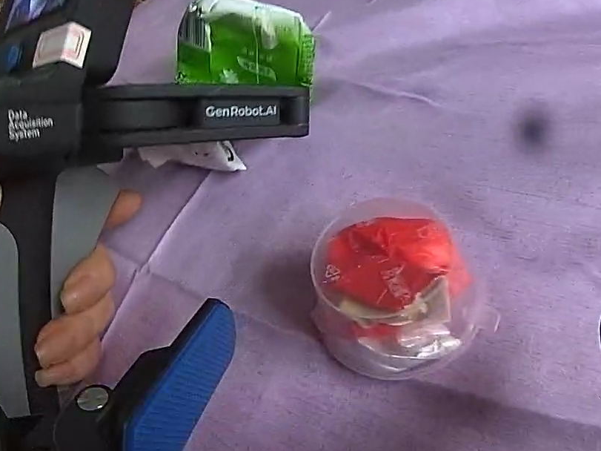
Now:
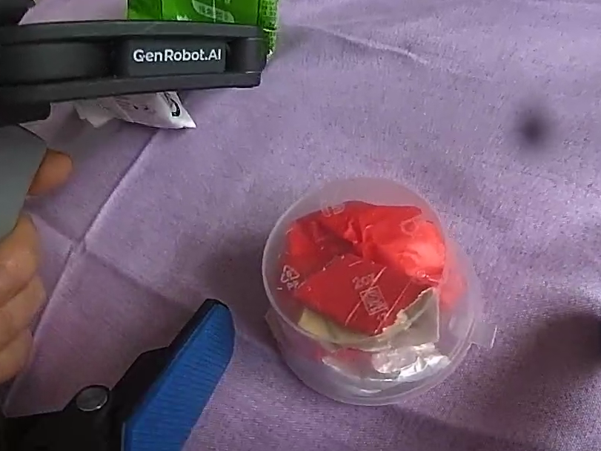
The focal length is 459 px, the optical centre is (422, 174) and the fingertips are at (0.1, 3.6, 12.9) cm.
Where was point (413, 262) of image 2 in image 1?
[428, 259]
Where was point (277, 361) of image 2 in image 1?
[320, 349]
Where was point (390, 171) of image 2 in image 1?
[411, 196]
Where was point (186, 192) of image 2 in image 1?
[239, 221]
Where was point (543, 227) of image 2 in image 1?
[538, 236]
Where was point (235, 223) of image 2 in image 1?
[282, 244]
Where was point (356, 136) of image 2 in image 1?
[382, 170]
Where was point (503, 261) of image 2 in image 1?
[505, 265]
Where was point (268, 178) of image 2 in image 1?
[309, 207]
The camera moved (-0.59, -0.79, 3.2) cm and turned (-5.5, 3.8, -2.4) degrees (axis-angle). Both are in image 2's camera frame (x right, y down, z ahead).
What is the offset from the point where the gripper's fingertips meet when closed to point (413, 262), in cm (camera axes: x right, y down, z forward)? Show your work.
Match in image 1: (428, 259)
Lens distortion: small
Corrected for the turn = (428, 259) rotated by (5.5, -3.8, 2.4) degrees = (395, 214)
Shift in y = 214 − 262 = -48 px
Pixels from centre = 214 − 174 = 40 px
Depth = (focal length × move down − pixels from centre × move ahead) ÷ shift = (459 × (-0.79) − 40 × 3.2) ÷ (-48) = (-362.61 − 128) ÷ (-48) = -490.61 ÷ (-48) = 10.2 cm
Right of the camera = (x − centre x) × depth ÷ focal length = (413 − 422) × 10.2 ÷ 459 = -0.2 cm
Down from the camera = (y − centre y) × depth ÷ focal length = (262 − 174) × 10.2 ÷ 459 = 2.0 cm
From the fingertips = (right, down, depth) − fingertips = (-0.2, 2.0, 10.2) − (0.1, 3.6, 12.9) = (-0.3, -1.6, -2.7) cm
Would closing now pinch that exact spot? no
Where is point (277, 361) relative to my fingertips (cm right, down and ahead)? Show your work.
Match in image 1: (320, 349)
Lens distortion: significant, but it mostly cancels in the depth
Corrected for the turn = (320, 349) rotated by (5.5, -3.8, 2.4) degrees = (285, 298)
Shift in y = 298 − 361 = -63 px
Pixels from centre = 298 − 174 = 124 px
Depth = (focal length × move down − pixels from centre × move ahead) ÷ shift = (459 × (-0.79) − 124 × 3.2) ÷ (-63) = (-362.61 − 396.8) ÷ (-63) = -759.41 ÷ (-63) = 12.1 cm
Right of the camera ≈ -4.2 cm
Down from the camera ≈ 5.4 cm
From the fingertips = (right, down, depth) − fingertips = (-4.2, 5.4, 12.1) − (0.1, 3.6, 12.9) = (-4.3, 1.8, -0.8) cm
Would closing now pinch that exact spot? maybe
